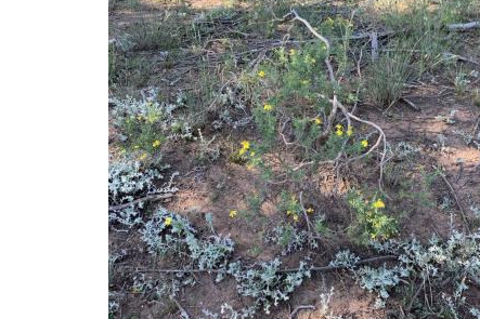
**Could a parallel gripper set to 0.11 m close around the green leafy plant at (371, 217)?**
no

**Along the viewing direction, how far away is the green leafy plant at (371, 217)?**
2.30 m

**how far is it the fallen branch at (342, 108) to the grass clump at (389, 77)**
0.63 m

